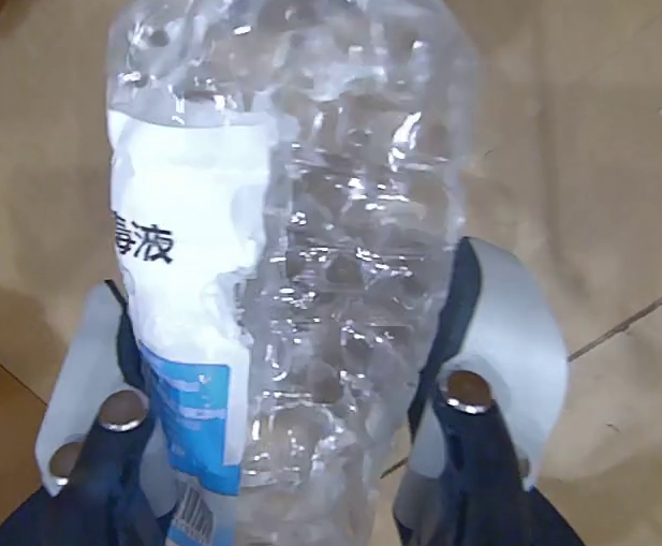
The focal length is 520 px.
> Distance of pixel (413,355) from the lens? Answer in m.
0.095
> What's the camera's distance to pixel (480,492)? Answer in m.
0.073
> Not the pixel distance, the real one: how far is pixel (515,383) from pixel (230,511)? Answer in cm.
5.6
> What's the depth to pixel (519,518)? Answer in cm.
7.2
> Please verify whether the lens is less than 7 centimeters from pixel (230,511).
No.
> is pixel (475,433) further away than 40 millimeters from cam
Yes.
